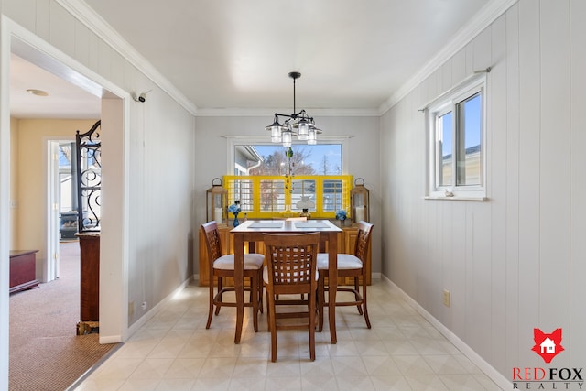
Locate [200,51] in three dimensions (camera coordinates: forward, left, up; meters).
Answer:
(2.66, 0.81, 1.26)

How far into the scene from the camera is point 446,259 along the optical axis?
2.59 meters

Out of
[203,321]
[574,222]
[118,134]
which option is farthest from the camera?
[203,321]

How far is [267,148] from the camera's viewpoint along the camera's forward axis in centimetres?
461

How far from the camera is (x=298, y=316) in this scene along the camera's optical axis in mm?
2504

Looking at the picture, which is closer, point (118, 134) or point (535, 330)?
point (535, 330)

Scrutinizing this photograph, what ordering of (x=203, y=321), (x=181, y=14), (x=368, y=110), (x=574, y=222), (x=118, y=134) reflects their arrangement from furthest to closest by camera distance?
(x=368, y=110) → (x=203, y=321) → (x=118, y=134) → (x=181, y=14) → (x=574, y=222)

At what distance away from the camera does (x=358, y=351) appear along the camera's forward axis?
238 centimetres

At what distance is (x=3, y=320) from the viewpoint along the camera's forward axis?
1499 mm

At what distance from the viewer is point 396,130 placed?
3.85 metres

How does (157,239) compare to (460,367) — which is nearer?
(460,367)

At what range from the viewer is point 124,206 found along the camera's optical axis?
2.49 metres

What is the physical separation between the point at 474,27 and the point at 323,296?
7.94 ft

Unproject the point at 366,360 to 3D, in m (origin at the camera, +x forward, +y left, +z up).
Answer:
(2.25, -0.55, -1.23)

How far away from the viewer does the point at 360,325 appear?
2850 mm

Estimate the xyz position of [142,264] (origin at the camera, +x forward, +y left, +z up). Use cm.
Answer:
(285, 142, -65)

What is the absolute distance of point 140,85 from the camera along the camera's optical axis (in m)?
2.85

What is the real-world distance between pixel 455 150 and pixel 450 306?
52.0 inches

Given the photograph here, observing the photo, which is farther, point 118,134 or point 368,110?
point 368,110

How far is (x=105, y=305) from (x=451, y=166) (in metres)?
3.16

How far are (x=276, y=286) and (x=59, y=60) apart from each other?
2047 millimetres

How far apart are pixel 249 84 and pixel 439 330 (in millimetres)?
3152

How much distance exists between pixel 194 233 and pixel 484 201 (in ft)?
12.0
